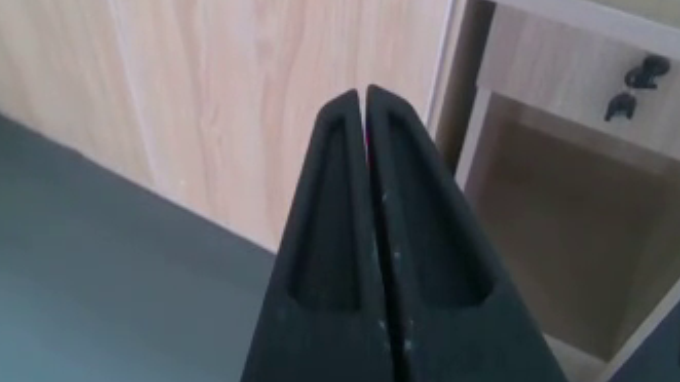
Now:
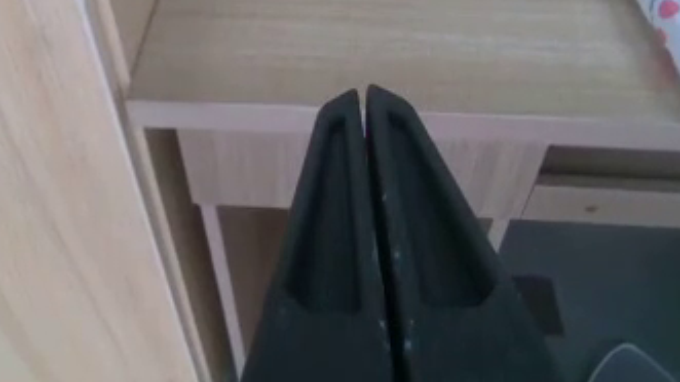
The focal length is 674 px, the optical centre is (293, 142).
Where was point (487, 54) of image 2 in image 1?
out of view
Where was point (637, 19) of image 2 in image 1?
out of view
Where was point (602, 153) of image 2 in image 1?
out of view
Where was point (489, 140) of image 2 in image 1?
out of view
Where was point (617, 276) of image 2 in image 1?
out of view
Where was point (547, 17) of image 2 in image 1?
out of view
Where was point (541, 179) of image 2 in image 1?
out of view
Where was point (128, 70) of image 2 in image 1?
out of view
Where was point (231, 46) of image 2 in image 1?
out of view
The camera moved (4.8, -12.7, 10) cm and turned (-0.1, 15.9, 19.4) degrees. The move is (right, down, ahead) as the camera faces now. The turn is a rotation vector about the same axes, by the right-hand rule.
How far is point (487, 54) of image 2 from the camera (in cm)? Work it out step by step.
Match in image 1: out of view, so can't triangulate
Depth by eye ≈ 47.8 cm
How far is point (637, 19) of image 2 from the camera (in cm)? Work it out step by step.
Match in image 1: out of view, so can't triangulate
Depth by eye ≈ 50.1 cm
